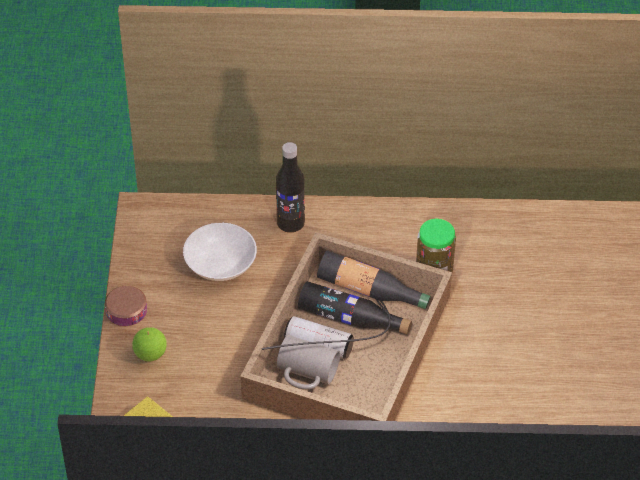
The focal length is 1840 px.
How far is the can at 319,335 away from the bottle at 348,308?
roughly 0.3 ft
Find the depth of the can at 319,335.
roughly 12.1 ft
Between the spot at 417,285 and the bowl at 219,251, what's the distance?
roughly 1.4 ft
